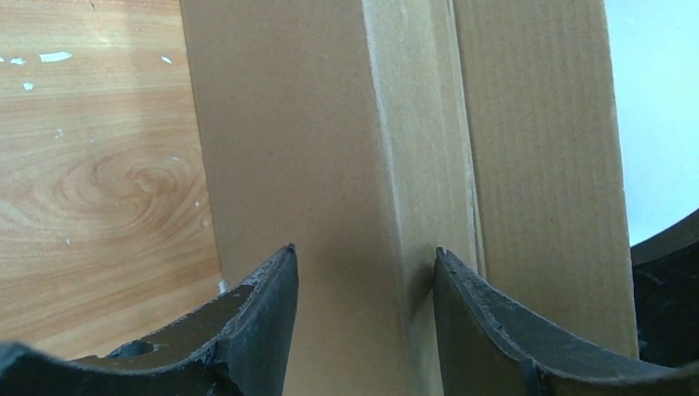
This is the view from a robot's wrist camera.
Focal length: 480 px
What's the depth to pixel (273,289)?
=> Maybe 111 millimeters.
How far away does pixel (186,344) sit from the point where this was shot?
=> 77 millimeters or so.
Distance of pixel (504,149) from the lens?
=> Depth: 145 millimeters.
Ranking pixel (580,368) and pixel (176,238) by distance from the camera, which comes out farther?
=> That's pixel (176,238).
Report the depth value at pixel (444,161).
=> Approximately 144 millimeters.
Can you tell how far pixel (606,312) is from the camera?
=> About 142 millimeters.
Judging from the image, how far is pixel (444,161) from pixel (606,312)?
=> Around 68 millimeters.
